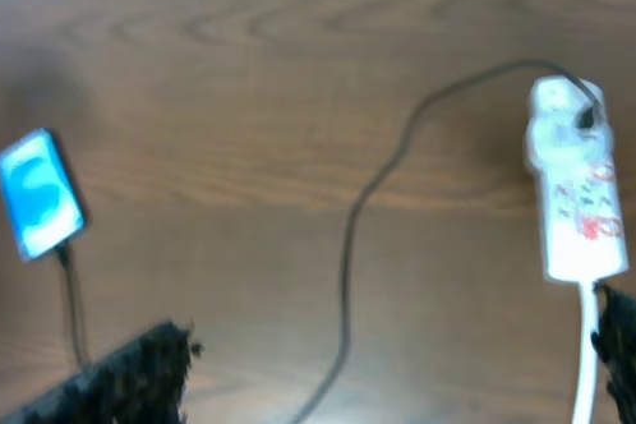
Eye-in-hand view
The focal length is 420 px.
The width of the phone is 0.08 metres.
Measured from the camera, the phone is 0.48 metres away.
